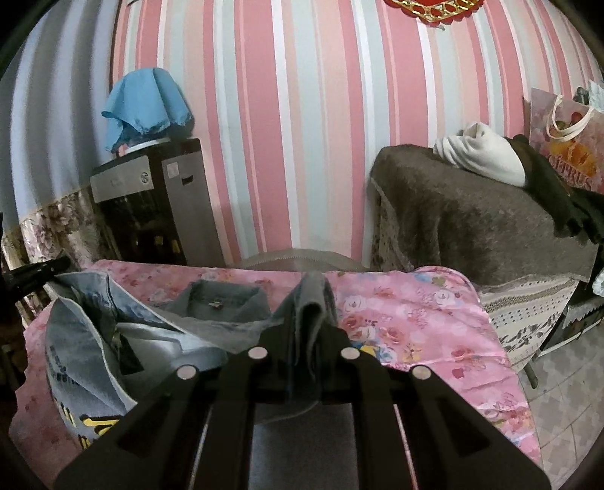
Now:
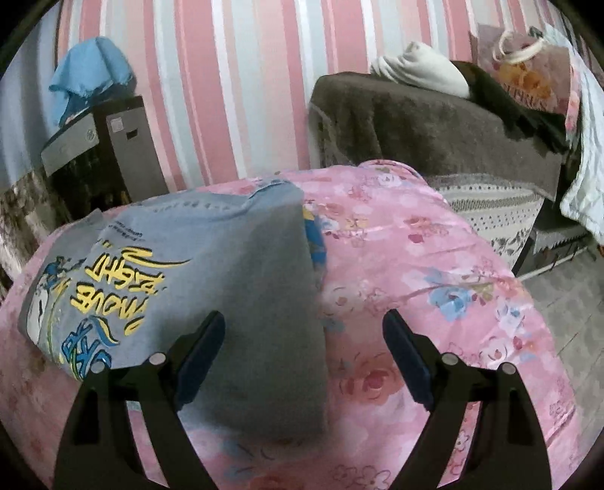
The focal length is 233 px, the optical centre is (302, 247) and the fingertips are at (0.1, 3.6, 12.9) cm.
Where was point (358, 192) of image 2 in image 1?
[416, 315]
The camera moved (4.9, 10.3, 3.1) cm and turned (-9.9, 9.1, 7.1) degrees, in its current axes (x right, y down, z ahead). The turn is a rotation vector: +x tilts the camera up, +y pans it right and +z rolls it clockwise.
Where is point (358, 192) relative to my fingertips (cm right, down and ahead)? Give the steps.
Match in image 1: (416, 315)
Lens distortion: too large to triangulate
Depth by eye ≈ 31.2 cm
Right of the camera ≈ 7.7 cm
Down from the camera ≈ -7.8 cm
From the fingertips = (right, down, depth) − fingertips = (7.7, -7.8, 31.2) − (0.1, 3.6, 12.9) = (7.6, -11.4, 18.3) cm
Would the fingertips close on that exact spot? no
